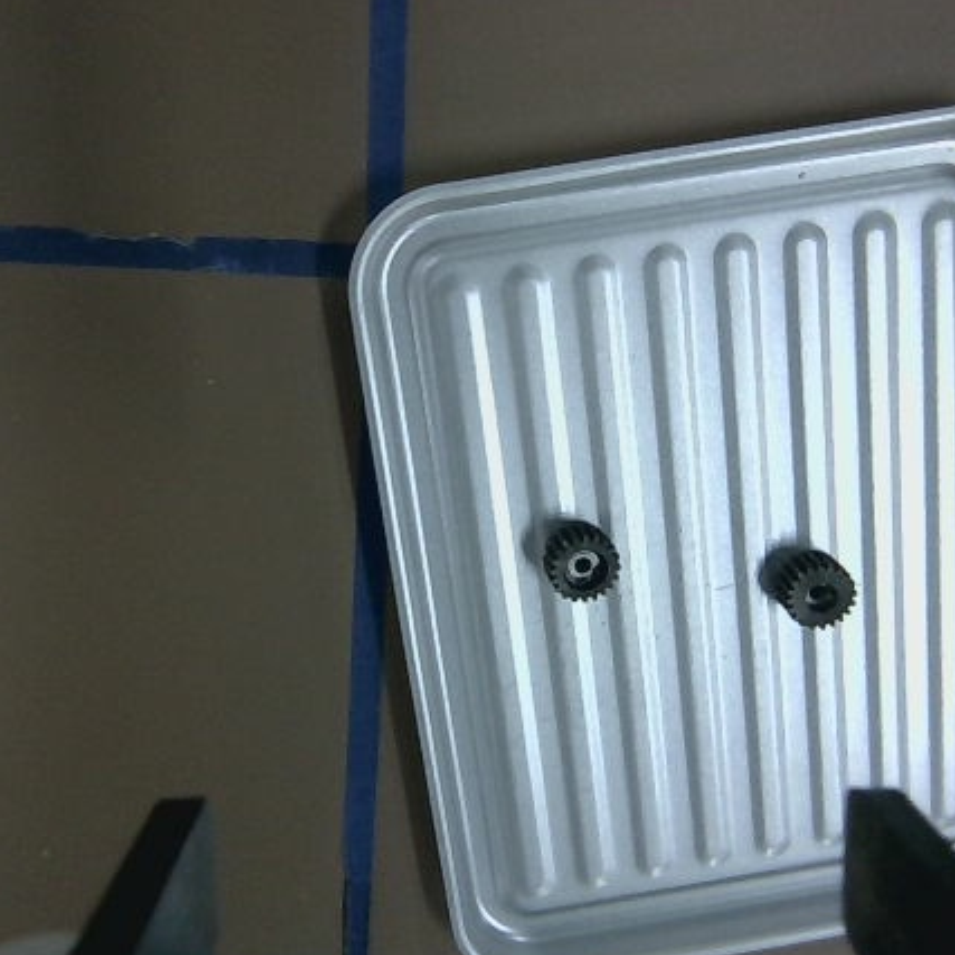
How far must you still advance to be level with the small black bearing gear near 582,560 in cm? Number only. 15.1
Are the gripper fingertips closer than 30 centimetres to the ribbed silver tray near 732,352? yep
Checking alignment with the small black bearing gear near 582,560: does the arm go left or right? right
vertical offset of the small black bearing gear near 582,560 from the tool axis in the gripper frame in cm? up: 0.6
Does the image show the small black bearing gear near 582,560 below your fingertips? nope
